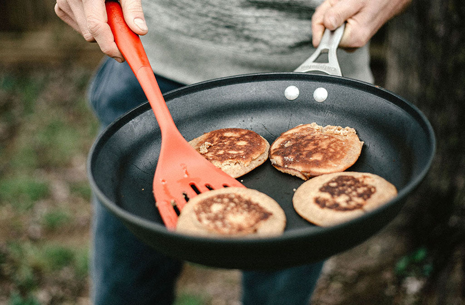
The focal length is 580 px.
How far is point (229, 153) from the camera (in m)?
0.573
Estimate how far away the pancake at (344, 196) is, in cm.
50.3
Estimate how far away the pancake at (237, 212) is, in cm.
48.8
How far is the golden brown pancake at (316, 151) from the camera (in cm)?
55.9
